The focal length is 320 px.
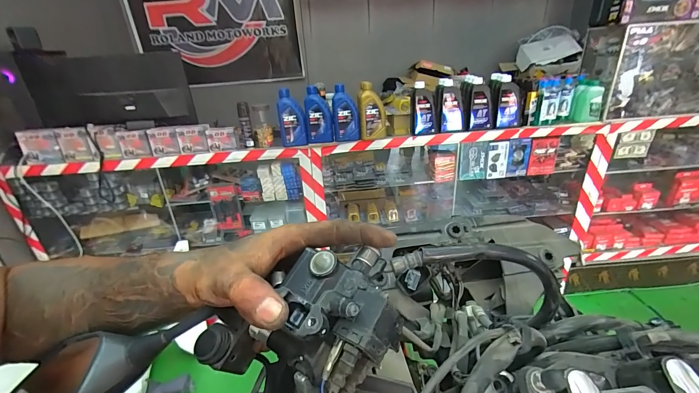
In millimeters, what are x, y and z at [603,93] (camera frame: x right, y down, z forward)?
(1115, -452, 1391)

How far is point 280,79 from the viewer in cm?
266.1

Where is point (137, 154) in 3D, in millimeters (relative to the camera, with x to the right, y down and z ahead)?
(-919, -181, 1371)

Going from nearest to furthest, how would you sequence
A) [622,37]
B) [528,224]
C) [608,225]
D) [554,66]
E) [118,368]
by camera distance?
[118,368]
[528,224]
[622,37]
[608,225]
[554,66]

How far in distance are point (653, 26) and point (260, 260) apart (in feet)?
5.832

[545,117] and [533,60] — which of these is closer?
[545,117]

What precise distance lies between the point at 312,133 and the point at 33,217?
53.31 inches

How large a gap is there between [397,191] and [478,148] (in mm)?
1324

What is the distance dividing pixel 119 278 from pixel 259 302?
0.177 m

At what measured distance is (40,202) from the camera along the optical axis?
1.429m

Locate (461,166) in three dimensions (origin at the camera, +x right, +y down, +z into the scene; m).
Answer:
(0.530, -0.143, 1.502)

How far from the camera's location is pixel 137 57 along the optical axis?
59.18 inches

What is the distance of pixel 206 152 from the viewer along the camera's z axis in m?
1.392

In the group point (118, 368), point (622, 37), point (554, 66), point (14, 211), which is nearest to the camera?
point (118, 368)

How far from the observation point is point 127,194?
1.462 metres

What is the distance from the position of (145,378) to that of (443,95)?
1806 millimetres

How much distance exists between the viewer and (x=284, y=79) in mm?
2662

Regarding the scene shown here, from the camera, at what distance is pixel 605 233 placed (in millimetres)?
1729

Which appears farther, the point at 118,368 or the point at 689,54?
the point at 689,54

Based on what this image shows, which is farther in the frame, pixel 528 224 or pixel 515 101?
pixel 515 101

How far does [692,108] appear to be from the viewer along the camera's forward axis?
4.595 ft

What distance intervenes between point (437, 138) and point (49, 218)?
6.012 feet

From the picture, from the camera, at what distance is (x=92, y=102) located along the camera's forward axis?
1.453m
